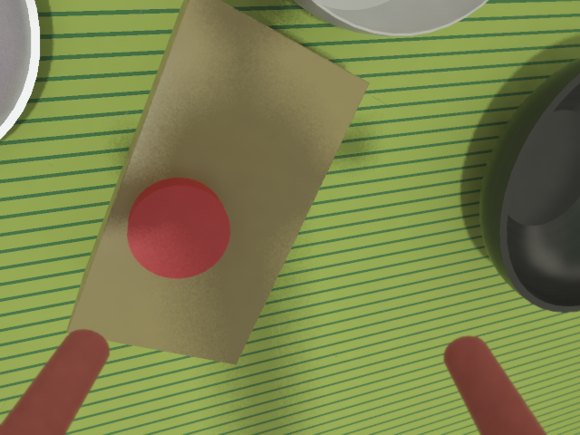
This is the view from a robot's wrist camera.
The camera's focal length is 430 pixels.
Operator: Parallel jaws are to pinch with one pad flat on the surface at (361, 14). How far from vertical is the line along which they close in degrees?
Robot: About 63°
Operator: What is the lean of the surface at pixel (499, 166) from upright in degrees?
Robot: About 10°
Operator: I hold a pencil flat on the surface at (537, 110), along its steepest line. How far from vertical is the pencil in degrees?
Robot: About 3°
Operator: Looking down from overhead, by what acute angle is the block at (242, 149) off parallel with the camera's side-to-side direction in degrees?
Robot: About 64°
